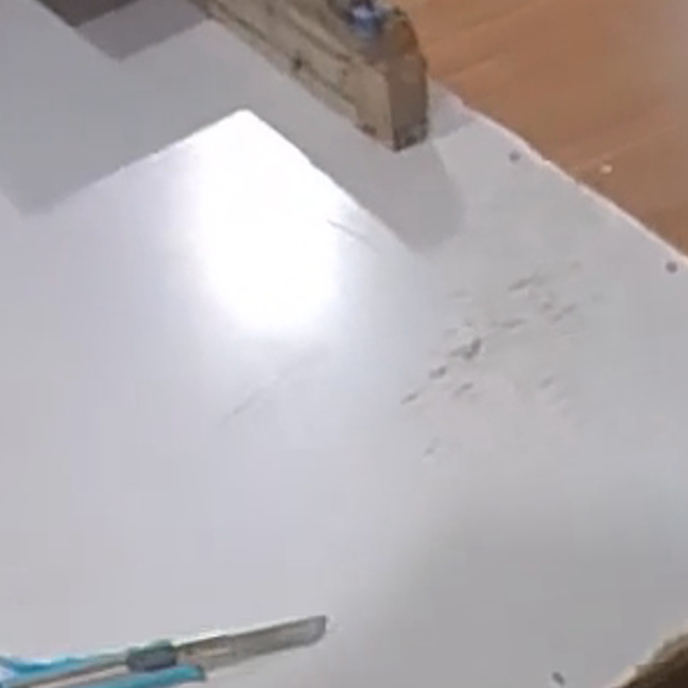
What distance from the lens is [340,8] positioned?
123.0cm

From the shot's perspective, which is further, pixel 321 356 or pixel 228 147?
pixel 228 147

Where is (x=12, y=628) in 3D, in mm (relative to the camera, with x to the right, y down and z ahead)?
(-219, 188, 918)

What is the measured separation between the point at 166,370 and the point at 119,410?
0.050 metres

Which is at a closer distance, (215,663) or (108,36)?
(215,663)

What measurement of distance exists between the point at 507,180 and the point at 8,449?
0.489m

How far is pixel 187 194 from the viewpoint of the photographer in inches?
48.07

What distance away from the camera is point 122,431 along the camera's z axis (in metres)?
1.053

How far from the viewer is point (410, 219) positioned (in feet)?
3.977

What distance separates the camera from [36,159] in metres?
1.476

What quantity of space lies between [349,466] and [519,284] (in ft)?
0.709

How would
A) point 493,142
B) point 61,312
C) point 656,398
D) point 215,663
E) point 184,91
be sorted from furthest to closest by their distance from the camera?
point 184,91 > point 493,142 > point 61,312 > point 656,398 > point 215,663

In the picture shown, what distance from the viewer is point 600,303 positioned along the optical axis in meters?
1.118

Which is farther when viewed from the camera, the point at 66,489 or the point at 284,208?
the point at 284,208

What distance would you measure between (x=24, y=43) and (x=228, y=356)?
56.4 cm

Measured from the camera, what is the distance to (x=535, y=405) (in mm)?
1026

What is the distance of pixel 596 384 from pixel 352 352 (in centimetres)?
18.5

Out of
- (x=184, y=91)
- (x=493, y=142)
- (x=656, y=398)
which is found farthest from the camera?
(x=184, y=91)

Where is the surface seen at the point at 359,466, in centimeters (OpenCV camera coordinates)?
(1.1, 8.9, 102.5)

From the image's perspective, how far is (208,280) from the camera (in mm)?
1149

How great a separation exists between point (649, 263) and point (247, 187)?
1.135ft

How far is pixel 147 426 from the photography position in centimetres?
105.5

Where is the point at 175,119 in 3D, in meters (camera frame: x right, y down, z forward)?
(-0.173, -0.229, 1.439)
